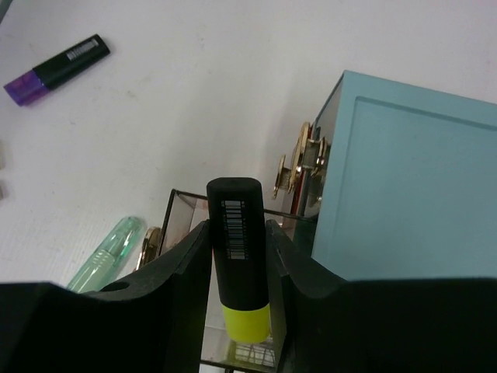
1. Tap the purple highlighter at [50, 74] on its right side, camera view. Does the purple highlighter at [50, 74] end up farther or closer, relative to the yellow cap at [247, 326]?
Farther
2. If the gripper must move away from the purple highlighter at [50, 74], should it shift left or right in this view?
Right
